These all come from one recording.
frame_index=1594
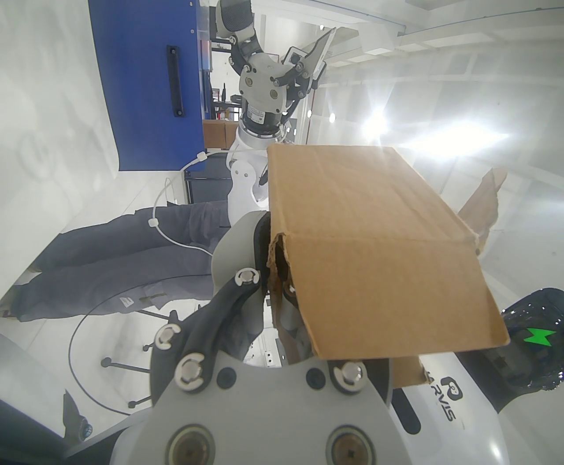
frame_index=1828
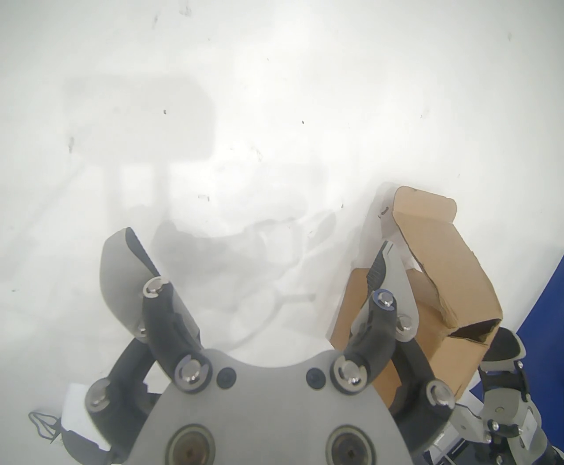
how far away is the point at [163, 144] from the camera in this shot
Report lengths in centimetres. From the lens, the point at [163, 144] is about 11.4 cm away.
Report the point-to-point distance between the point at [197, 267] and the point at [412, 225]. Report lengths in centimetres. From the point at [197, 267] to the point at [412, 225] it is 15.8 cm.
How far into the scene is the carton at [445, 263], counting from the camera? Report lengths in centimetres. The distance from the camera to the carton at [445, 263] is 14.1 cm.
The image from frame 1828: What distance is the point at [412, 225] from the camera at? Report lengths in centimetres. From the lens, the point at [412, 225] is about 15.5 cm away.
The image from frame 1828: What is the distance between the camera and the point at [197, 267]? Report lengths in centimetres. The point at [197, 267] lies at roughly 14.0 cm from the camera.
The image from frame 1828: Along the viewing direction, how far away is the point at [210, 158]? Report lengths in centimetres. The estimated depth of the point at [210, 158] from the camera is 12.4 cm.
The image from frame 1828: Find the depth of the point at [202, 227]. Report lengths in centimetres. From the lens, the point at [202, 227] is about 13.4 cm away.
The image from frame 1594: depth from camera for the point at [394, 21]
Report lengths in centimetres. Seen from the camera, the point at [394, 21] lies at a depth of 412.4 cm.
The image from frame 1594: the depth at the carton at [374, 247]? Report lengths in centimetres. The z-distance from the camera to the carton at [374, 247] is 7.9 cm.
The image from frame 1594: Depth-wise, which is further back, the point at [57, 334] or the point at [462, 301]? Checking the point at [57, 334] against the point at [462, 301], the farther from the camera turns out to be the point at [57, 334].
